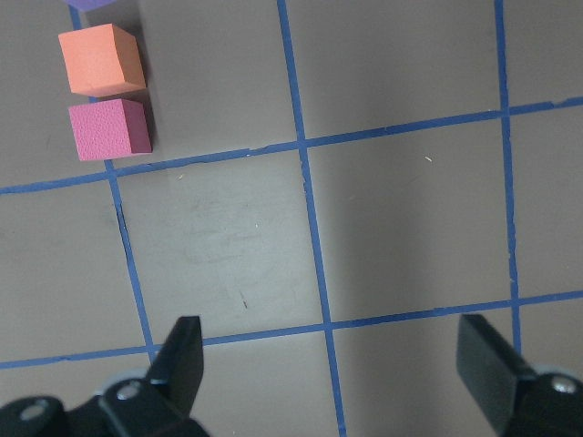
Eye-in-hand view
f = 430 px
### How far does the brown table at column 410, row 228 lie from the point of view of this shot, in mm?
Estimated at 528mm.

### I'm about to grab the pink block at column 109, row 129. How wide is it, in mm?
Around 79mm, I'd say.

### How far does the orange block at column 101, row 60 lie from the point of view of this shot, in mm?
Depth: 451mm.

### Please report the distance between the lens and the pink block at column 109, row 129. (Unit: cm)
The camera is 46cm from the pink block at column 109, row 129.

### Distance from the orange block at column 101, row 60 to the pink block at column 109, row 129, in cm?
~7cm

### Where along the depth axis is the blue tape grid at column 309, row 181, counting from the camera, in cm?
The blue tape grid at column 309, row 181 sits about 52cm away.

